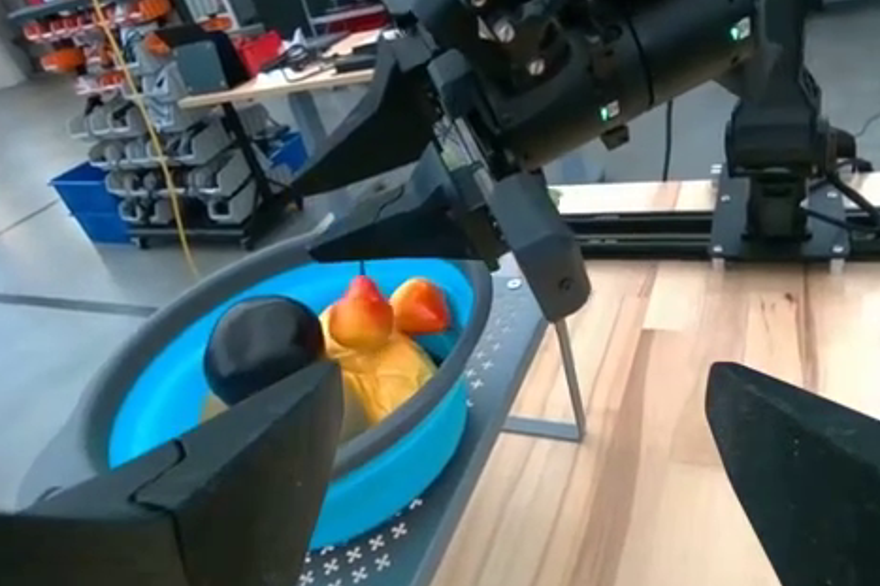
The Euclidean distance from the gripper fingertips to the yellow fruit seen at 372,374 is 7.4 inches.
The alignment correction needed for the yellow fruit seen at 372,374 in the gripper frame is 2.3 inches left and 3.2 inches down.
